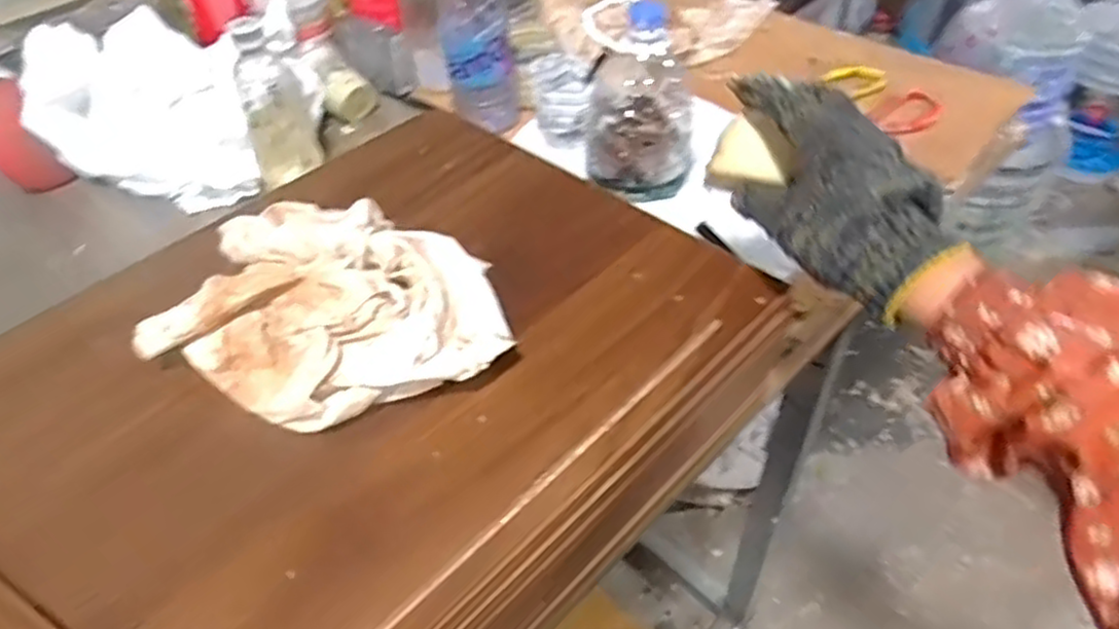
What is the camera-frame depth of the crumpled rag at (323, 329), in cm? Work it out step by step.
Opposite edges: (138, 358), (461, 245)
Real size across the line of sight ≈ 20.6 cm
Apparent size = √((461 − 138)² + (358 − 245)²) = 342 px
Focal length ≈ 740 px
Distance from the camera = focal length × real size / apparent size = 740 × 20.6 / 342 = 44.6 cm
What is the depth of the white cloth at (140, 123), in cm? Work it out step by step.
Opposite edges: (21, 109), (243, 110)
Real size across the line of sight ≈ 22.3 cm
Apparent size = √((243 − 21)² + (110 − 109)²) = 222 px
Distance from the camera = focal length × real size / apparent size = 740 × 22.3 / 222 = 74.3 cm
